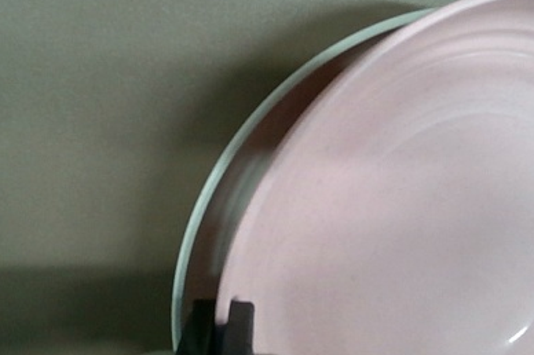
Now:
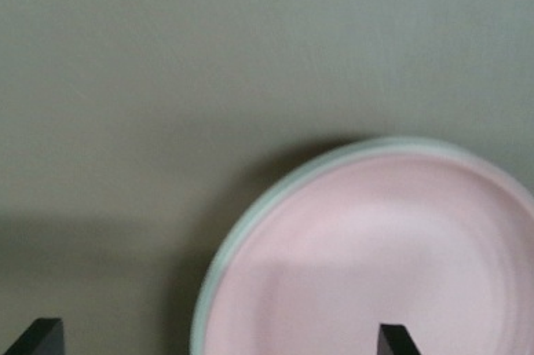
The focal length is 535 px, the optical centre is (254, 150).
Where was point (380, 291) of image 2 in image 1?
[451, 226]
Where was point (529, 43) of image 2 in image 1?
out of view
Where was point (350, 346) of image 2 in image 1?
[413, 305]
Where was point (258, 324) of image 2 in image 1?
[283, 287]
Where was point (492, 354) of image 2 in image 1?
out of view
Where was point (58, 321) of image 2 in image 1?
on the gripper
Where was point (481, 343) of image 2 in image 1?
out of view
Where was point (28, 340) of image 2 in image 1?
on the gripper
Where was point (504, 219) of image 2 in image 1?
out of view
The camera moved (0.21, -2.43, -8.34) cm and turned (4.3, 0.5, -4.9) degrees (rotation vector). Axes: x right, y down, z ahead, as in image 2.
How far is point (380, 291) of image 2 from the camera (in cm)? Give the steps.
Same point in image 1: (451, 226)
Lens distortion: small
With the camera's turn undone = (451, 226) rotated by (-4.3, -0.5, 4.9) degrees = (440, 284)
Parallax in x = 440 − 380 = 60 px
Pixels from centre = 440 − 254 = 186 px
Depth = (focal length × move right − pixels from centre × move ahead) / parallax = (535 × 0.21 − 186 × (-8.34)) / 60 = (112.35 − (-1551.24)) / 60 = 1663.59 / 60 = 27.7 cm
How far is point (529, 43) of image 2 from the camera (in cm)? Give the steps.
Same point in image 1: out of view, so can't triangulate
Depth by eye ≈ 28.5 cm
